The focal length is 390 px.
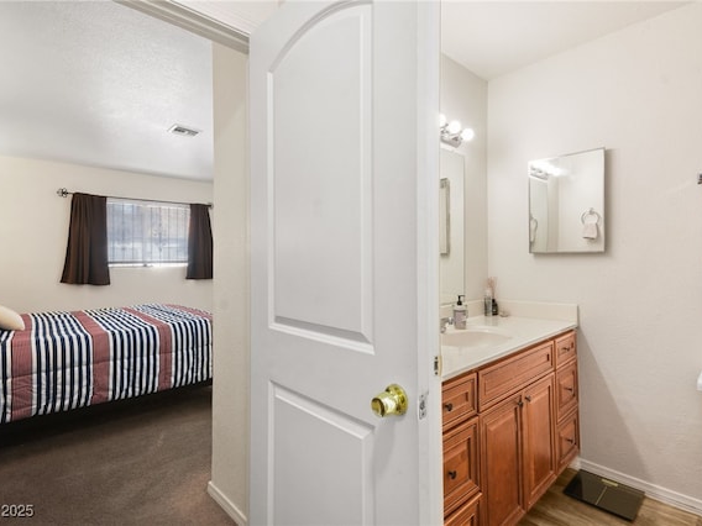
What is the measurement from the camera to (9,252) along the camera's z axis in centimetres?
458

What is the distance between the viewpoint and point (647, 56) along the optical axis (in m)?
2.02

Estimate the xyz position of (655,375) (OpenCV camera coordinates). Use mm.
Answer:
(1617, 599, 2014)

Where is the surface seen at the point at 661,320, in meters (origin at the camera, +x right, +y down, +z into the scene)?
(1.64, 0.30, 2.00)

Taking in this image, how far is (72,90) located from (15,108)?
30.1 inches

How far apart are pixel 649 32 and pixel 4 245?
621cm

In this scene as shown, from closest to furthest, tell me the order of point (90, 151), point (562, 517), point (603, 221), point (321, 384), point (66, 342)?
point (321, 384) → point (562, 517) → point (603, 221) → point (66, 342) → point (90, 151)

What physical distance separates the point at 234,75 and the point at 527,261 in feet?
6.65

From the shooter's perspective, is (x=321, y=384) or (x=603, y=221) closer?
(x=321, y=384)

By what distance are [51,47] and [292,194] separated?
2.19 meters

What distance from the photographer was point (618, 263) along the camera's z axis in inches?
84.2

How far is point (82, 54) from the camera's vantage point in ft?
7.74

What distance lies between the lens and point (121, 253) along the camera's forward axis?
5379mm

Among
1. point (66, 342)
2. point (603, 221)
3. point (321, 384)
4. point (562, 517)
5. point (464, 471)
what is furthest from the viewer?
point (66, 342)

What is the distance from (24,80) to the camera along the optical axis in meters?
2.70

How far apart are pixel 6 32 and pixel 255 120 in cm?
190

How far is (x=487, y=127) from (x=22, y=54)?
9.68ft

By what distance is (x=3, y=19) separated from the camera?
2.02 metres

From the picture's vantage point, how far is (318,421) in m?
1.08

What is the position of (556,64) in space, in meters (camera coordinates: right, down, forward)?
(1.27, -1.22, 2.35)

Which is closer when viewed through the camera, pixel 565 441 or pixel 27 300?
pixel 565 441

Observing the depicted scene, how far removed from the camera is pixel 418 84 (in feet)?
2.62

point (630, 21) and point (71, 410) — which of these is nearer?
point (630, 21)
